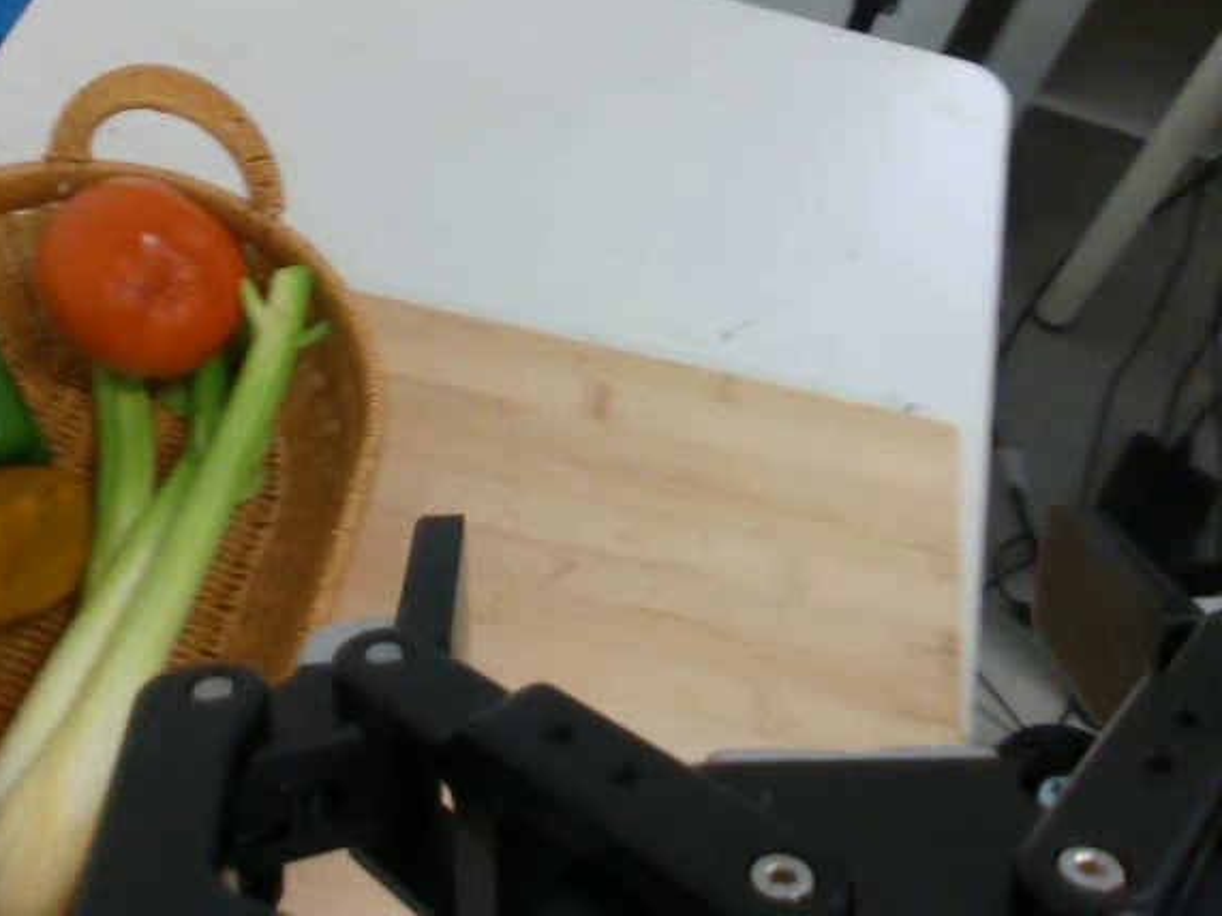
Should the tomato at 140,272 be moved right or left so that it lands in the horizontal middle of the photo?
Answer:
right
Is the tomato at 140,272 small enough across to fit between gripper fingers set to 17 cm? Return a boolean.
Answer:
true
